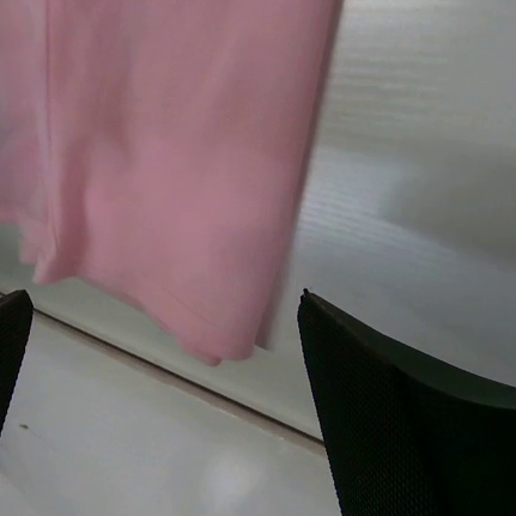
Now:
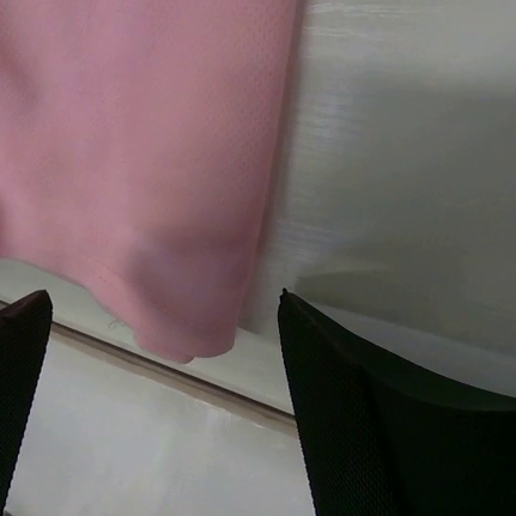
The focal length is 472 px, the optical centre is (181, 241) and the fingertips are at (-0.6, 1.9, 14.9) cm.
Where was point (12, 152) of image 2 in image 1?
[107, 195]
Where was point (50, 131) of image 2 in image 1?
[139, 182]
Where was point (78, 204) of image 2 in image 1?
[148, 234]
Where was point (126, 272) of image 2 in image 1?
[175, 288]
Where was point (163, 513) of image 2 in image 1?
out of view
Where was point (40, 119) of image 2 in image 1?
[133, 173]
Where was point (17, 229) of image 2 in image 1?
[98, 252]
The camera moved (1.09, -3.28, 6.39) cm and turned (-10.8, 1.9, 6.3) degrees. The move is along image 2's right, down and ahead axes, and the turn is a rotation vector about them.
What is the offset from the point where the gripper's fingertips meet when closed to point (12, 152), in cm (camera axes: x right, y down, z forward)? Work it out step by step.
In image 1: (107, 195)
Lens distortion: small
With the camera's turn undone = (107, 195) rotated by (10.8, -1.9, -6.3) degrees = (78, 112)
Parallax in x = 78 - 12 = 66 px
Pixels from centre = 78 - 181 = -103 px
Depth = (focal length * move right - pixels from centre * move ahead) / parallax = (472 * 1.09 - (-103) * 6.39) / 66 = (514.48 - (-658.17)) / 66 = 1172.65 / 66 = 17.8 cm
Right of the camera = (x - centre x) * depth / focal length = (12 - 181) * 17.8 / 472 = -6.4 cm
Down from the camera = (y - centre y) * depth / focal length = (152 - 241) * 17.8 / 472 = -3.4 cm
Offset = (right, down, depth) - fingertips = (-6.4, -3.4, 17.8) - (-0.6, 1.9, 14.9) = (-5.8, -5.3, 2.9) cm
Between the fingers? no
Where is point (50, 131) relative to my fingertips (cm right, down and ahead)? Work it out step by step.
In image 1: (139, 182)
Lens distortion: small
With the camera's turn undone = (139, 182) rotated by (10.8, -1.9, -6.3) degrees = (109, 94)
Parallax in x = 109 - 50 = 59 px
Pixels from centre = 109 - 181 = -72 px
Depth = (focal length * move right - pixels from centre * move ahead) / parallax = (472 * 1.09 - (-72) * 6.39) / 59 = (514.48 - (-460.08)) / 59 = 974.56 / 59 = 16.5 cm
Right of the camera = (x - centre x) * depth / focal length = (50 - 181) * 16.5 / 472 = -4.6 cm
Down from the camera = (y - centre y) * depth / focal length = (131 - 241) * 16.5 / 472 = -3.8 cm
Offset = (right, down, depth) - fingertips = (-4.6, -3.8, 16.5) - (-0.6, 1.9, 14.9) = (-4.0, -5.7, 1.6) cm
Between the fingers? no
